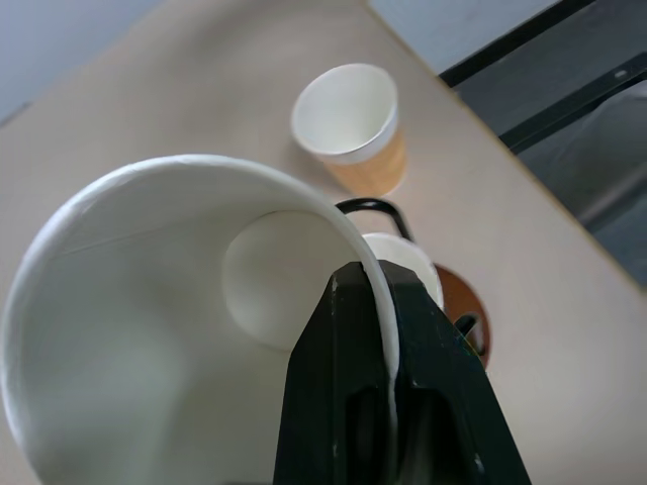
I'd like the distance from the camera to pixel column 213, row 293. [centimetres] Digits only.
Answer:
13.5
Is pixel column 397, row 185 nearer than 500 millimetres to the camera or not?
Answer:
Yes
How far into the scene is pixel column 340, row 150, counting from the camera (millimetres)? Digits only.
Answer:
283
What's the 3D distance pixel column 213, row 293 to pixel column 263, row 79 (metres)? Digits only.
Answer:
0.336
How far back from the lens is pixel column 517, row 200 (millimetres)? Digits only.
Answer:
288
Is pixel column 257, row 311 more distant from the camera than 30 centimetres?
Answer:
No
